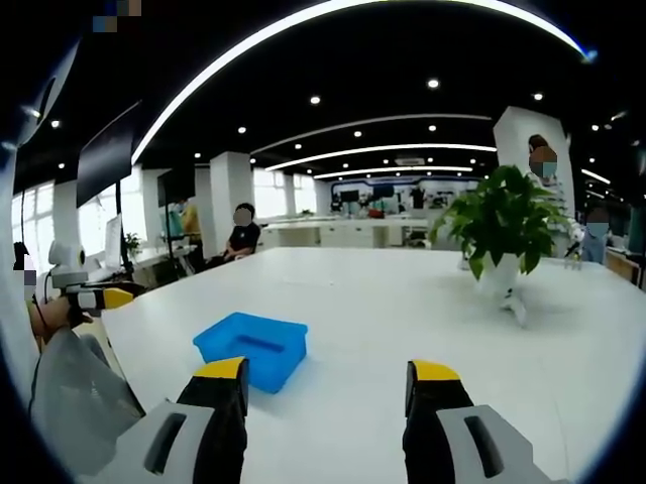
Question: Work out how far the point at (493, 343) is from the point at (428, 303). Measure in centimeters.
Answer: 20.9 cm.

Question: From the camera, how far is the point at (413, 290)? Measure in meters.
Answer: 0.553 m.

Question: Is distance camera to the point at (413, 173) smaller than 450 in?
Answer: Yep.

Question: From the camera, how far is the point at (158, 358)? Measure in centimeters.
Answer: 28.4 cm.

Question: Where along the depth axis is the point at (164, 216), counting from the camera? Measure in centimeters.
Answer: 158.7 cm.

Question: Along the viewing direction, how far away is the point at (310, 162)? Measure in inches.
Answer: 203.1 in.

